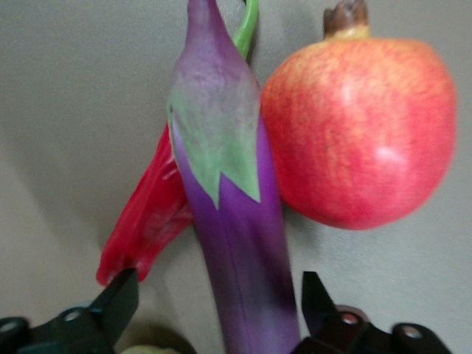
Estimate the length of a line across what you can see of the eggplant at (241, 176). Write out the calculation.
True size ≈ 3.2 cm
Opposite edges: (184, 187), (274, 170)
Size in the image = √((274 - 184)² + (187 - 170)²) = 92 px
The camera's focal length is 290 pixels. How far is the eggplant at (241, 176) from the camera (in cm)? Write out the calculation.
Depth = focal length · true size / size in the image = 290 · 3.2 / 92 = 10.1 cm
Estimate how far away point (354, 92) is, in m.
0.09
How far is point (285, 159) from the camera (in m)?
0.10
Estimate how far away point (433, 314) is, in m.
0.17
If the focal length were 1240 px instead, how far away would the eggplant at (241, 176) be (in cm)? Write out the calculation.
Depth = focal length · true size / size in the image = 1240 · 3.2 / 92 = 43.1 cm
